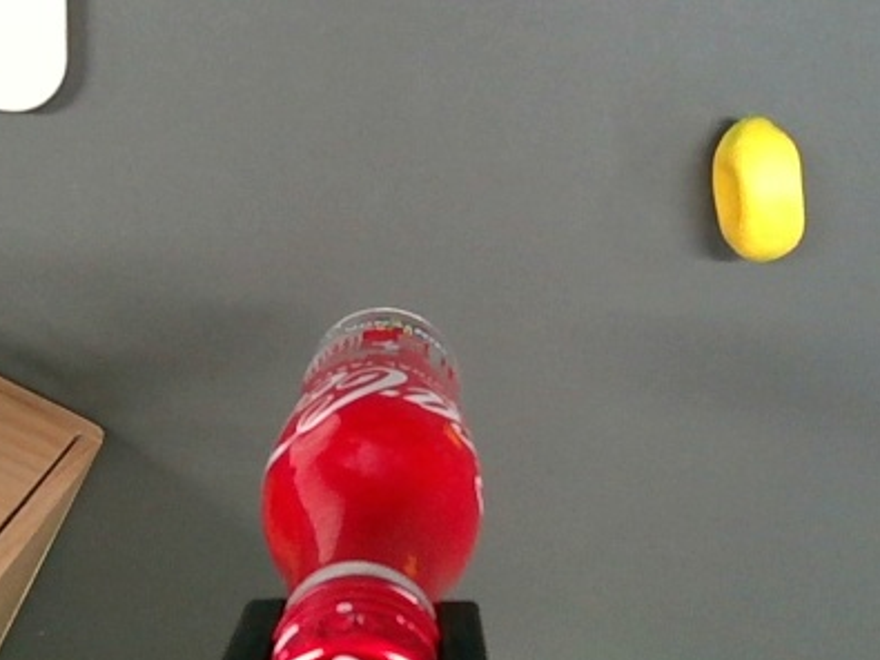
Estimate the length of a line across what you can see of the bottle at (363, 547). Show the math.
True size ≈ 4.3 cm
Opposite edges: (268, 547), (473, 547)
Apparent size = 473 - 268 = 205 px
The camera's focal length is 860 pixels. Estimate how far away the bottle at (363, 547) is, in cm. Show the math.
Distance from the camera = focal length · true size / apparent size = 860 · 4.3 / 205 = 18.0 cm
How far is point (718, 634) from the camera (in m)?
0.658
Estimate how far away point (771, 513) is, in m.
0.618
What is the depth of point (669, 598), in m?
0.645
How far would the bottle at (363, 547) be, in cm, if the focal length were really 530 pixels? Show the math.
Distance from the camera = focal length · true size / apparent size = 530 · 4.3 / 205 = 11.1 cm
